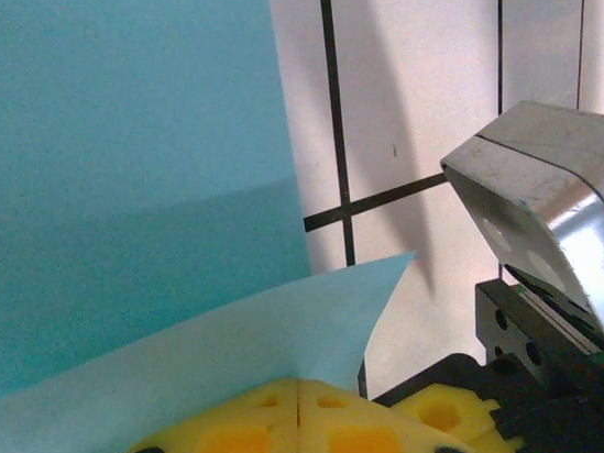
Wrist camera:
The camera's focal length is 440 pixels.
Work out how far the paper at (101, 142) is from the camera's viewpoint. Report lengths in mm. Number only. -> 77
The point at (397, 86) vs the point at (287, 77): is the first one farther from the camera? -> Yep
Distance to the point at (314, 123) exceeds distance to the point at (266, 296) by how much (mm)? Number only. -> 23
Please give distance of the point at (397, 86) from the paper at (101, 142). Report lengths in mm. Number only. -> 91
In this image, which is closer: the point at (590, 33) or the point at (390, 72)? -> point at (390, 72)
